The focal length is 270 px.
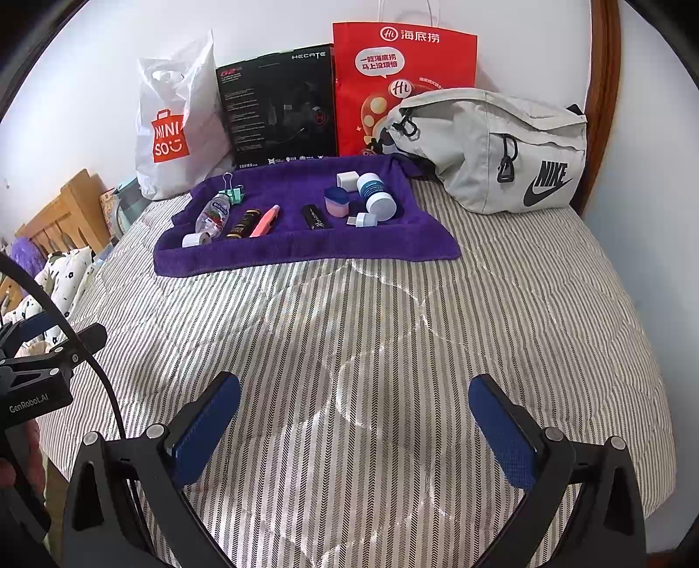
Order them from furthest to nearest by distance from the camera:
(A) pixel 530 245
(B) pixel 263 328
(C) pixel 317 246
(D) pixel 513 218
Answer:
(D) pixel 513 218 > (A) pixel 530 245 > (C) pixel 317 246 > (B) pixel 263 328

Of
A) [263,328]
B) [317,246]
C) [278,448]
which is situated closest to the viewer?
[278,448]

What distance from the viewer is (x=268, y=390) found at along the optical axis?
20.4 centimetres

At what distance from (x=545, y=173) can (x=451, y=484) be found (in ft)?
1.35

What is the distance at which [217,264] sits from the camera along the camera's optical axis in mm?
286

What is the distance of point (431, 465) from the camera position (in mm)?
161

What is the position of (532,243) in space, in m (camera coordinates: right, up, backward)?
(0.250, 0.076, -0.313)

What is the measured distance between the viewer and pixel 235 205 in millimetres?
384

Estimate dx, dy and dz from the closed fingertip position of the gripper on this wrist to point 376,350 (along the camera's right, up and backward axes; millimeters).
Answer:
(17, -9, -97)

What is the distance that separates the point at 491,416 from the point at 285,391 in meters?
0.16

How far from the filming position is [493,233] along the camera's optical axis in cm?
32.4

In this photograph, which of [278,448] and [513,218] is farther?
[513,218]

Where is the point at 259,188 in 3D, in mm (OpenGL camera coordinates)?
(-163, 185, -411)

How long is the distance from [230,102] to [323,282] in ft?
1.30

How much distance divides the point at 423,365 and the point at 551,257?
9.84 inches

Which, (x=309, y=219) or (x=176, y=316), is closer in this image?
(x=176, y=316)

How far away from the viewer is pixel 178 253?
0.27 m

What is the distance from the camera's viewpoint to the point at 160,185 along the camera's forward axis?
41.0cm

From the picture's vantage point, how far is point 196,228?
12.28 inches

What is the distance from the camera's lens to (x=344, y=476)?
16.0 centimetres

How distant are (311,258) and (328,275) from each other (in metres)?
0.03

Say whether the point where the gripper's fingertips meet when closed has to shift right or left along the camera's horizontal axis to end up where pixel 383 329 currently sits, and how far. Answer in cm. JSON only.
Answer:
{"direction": "right", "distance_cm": 2.4}

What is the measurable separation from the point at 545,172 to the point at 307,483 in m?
0.47

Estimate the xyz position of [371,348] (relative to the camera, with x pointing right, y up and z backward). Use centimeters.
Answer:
(1.4, -4.4, -22.7)

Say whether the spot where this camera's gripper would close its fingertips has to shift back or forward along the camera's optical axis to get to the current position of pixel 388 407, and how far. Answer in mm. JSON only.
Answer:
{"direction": "forward", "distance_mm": 63}

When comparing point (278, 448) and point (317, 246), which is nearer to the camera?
point (278, 448)

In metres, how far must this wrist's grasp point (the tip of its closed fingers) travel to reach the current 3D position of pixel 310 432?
0.09
